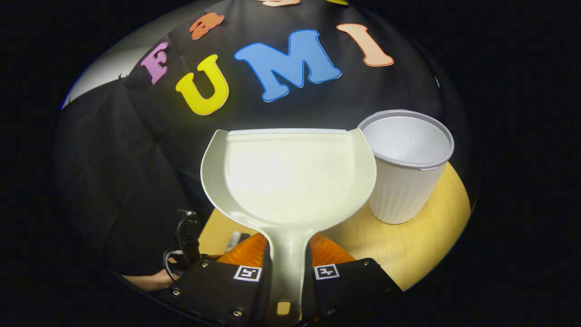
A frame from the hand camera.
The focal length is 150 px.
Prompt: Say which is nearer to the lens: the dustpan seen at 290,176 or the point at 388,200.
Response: The dustpan seen at 290,176

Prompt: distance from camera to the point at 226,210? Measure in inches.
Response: 5.0in

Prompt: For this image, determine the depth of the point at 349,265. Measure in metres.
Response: 0.070m

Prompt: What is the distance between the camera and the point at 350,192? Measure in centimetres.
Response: 15.3cm

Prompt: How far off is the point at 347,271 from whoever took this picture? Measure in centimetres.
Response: 6.5cm

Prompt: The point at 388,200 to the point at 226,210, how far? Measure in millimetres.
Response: 294mm

